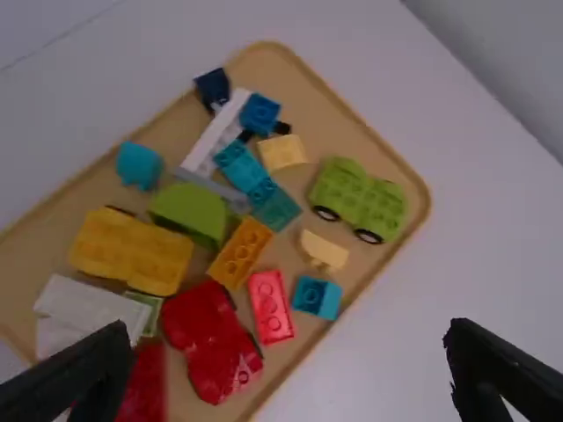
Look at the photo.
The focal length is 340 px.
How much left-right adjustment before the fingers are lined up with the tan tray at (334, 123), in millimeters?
The left-right offset of the tan tray at (334, 123) with respect to the end effector is 50 mm right.
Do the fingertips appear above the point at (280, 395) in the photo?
Yes.
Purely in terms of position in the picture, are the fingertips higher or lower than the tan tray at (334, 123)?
In the picture, the fingertips appear lower than the tan tray at (334, 123).
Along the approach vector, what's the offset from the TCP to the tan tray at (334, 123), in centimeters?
The axial distance from the jaws to the tan tray at (334, 123) is 31.4 cm.
